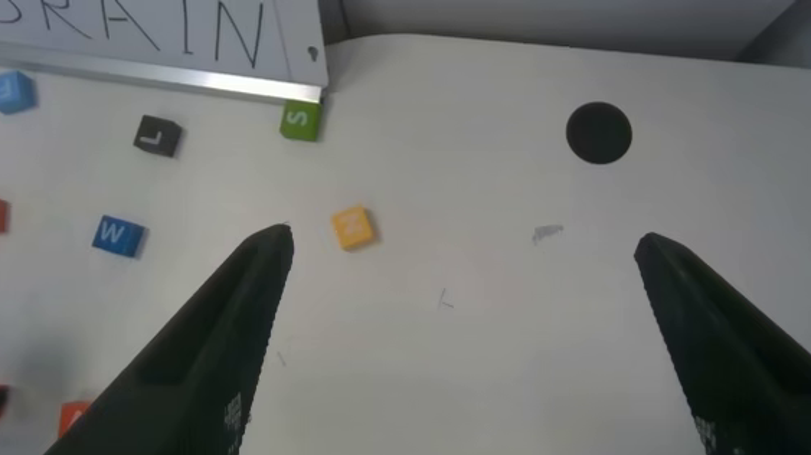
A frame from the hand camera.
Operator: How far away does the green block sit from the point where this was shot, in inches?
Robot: Estimated at 16 inches.
